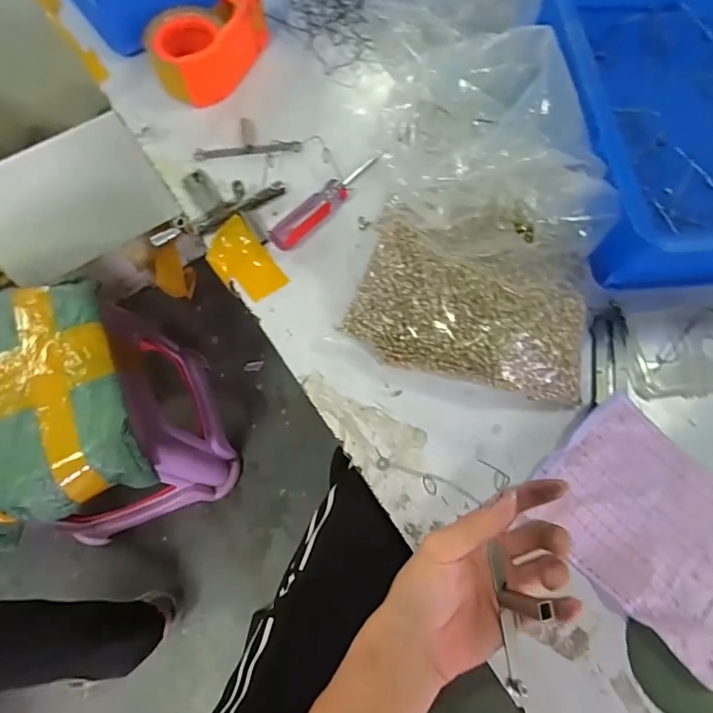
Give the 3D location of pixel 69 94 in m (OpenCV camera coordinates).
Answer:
(-0.699, -0.637, 1.139)

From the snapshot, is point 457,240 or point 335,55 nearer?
point 457,240

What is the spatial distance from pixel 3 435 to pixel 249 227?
1.516 ft

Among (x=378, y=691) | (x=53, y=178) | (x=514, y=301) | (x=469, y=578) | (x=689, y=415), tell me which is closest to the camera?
(x=378, y=691)

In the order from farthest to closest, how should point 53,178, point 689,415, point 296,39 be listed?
point 53,178
point 296,39
point 689,415

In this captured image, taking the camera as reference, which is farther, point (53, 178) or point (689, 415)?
point (53, 178)

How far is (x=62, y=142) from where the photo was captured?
0.754 m

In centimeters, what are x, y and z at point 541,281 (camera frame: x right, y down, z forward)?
(16.1, -6.5, 40.7)

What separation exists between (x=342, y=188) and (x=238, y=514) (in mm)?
817

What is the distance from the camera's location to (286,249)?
470 mm

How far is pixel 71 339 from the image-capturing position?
0.671 meters

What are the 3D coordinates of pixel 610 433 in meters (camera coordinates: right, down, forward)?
(0.228, 0.069, 0.419)

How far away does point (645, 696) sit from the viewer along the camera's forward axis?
36.2 cm

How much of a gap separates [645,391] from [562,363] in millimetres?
101

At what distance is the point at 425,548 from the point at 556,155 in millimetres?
347

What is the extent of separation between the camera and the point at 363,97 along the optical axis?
21.55 inches

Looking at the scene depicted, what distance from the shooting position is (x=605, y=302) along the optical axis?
0.473m

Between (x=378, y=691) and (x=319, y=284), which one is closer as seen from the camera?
(x=378, y=691)

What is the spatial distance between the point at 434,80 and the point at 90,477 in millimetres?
667

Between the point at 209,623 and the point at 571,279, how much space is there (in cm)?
98.3

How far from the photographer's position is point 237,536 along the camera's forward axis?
3.421 ft

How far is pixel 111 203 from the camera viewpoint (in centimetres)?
81.9

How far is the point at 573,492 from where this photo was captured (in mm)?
409
